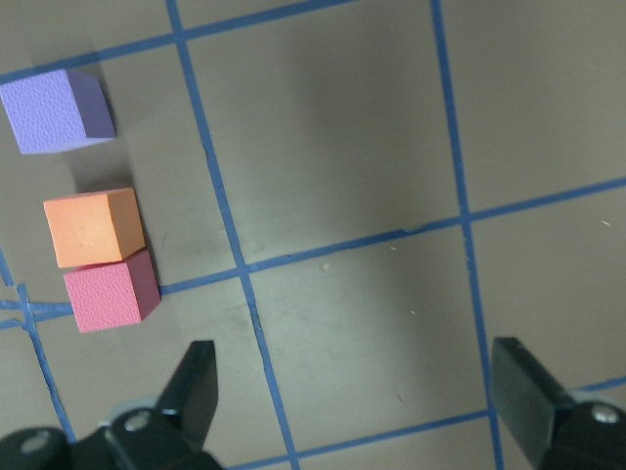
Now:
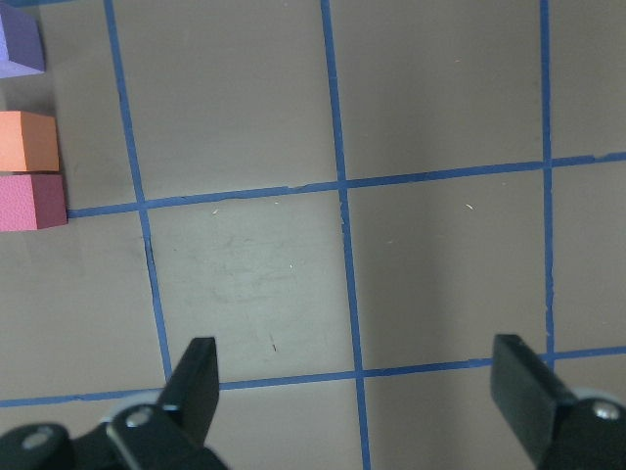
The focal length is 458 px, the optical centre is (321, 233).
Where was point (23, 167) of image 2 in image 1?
[118, 256]
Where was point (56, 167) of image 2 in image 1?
[142, 243]
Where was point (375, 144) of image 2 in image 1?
[497, 171]
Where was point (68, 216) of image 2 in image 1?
[161, 293]
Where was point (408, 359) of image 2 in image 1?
hidden
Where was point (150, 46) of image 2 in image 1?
[233, 92]
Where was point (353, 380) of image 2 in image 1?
[486, 418]
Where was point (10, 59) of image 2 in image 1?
[87, 135]
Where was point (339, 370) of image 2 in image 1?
[471, 411]
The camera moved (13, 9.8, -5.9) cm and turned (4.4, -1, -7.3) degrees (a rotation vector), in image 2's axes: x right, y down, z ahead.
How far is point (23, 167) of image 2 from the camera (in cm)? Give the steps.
In image 1: (118, 256)
Lens distortion: small
Without the rotation = (118, 256) rotated by (-4.4, 1, 7.3) degrees = (123, 266)
Parallax in x = 123 - 23 = 100 px
Pixels from centre = 123 - 321 = -198 px
Depth = (focal length * move right - pixels from centre * move ahead) / parallax = (458 * 13 - (-198) * (-5.9)) / 100 = (5954 - 1168.2) / 100 = 4785.8 / 100 = 47.9 cm
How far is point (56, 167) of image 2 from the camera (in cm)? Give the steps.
In image 1: (142, 243)
Lens distortion: small
Without the rotation = (142, 243) rotated by (-4.4, 1, 7.3) degrees = (149, 256)
Parallax in x = 149 - 56 = 93 px
Pixels from centre = 149 - 321 = -172 px
Depth = (focal length * move right - pixels from centre * move ahead) / parallax = (458 * 13 - (-172) * (-5.9)) / 93 = (5954 - 1014.8) / 93 = 4939.2 / 93 = 53.1 cm
